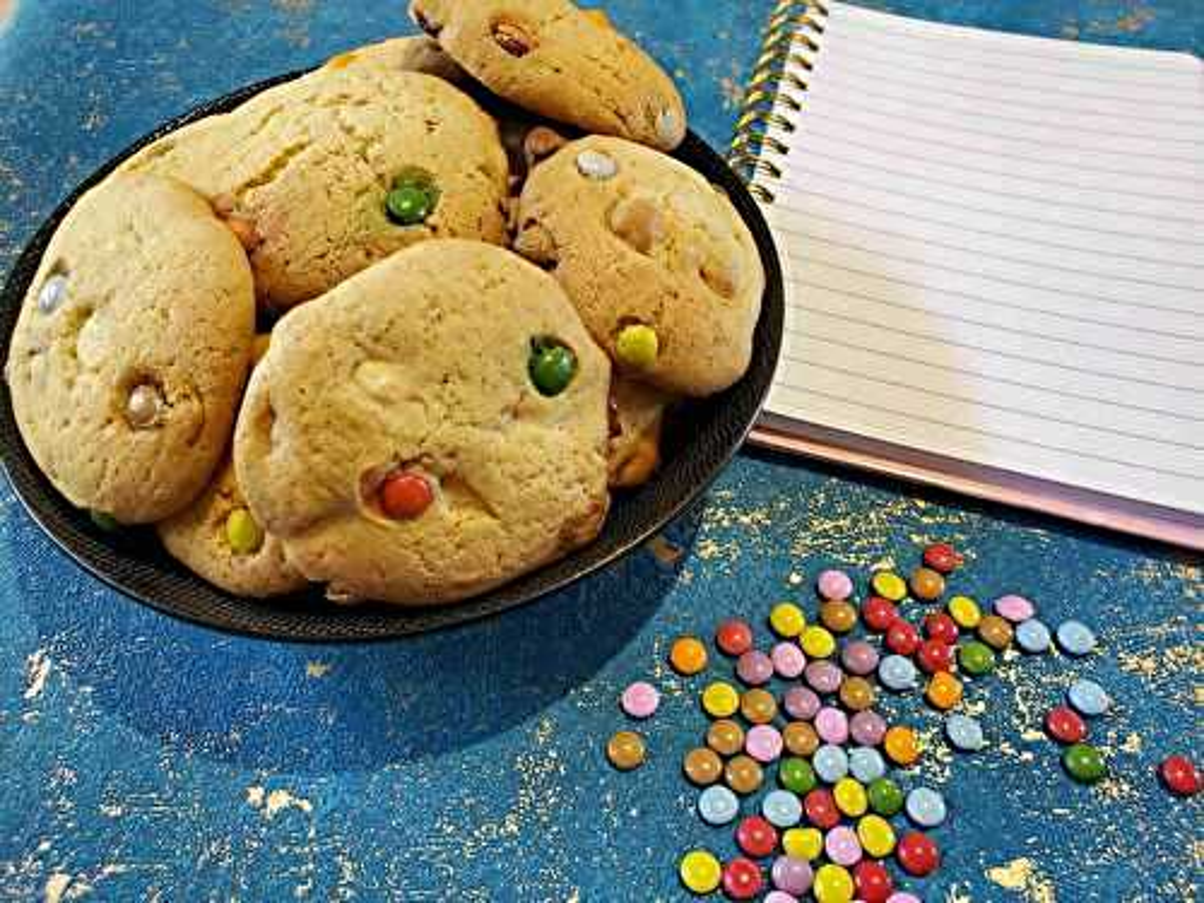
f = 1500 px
Range to the point at (475, 547)?
=> About 29.9 cm
Quick one: depth of the cookie with colored candy seen at (343, 172)?
=> About 32.0 cm
I'd like the distance from the camera to the point at (326, 128).
=> About 32.6 cm
What depth does the camera see the point at (167, 769) at?
=> About 33.1 cm
What's the range from the camera to the point at (694, 617)?
=> About 35.2 cm
Using depth, how far is the cookie with colored candy seen at (343, 172) from the point at (694, 617)?
=> About 12.9 cm
